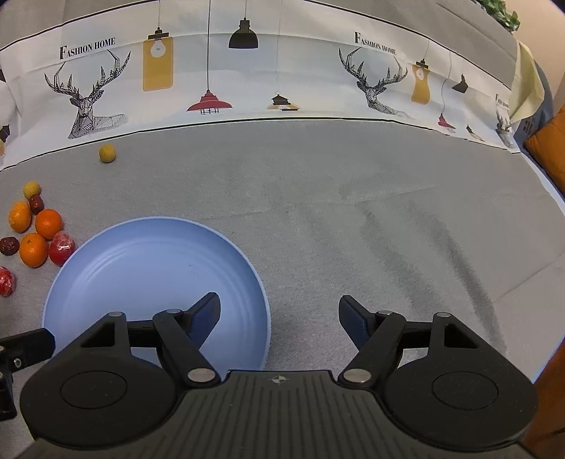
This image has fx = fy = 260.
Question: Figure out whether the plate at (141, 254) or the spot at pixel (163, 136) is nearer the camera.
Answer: The plate at (141, 254).

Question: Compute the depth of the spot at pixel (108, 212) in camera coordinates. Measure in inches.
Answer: 10.3 inches.

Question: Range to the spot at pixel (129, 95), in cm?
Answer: 39.3 centimeters.

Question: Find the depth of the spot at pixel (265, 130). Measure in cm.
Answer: 39.8 centimeters.

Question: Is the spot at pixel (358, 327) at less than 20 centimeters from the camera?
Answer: Yes.

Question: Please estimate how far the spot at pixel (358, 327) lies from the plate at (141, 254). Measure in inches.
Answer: 8.2 inches.

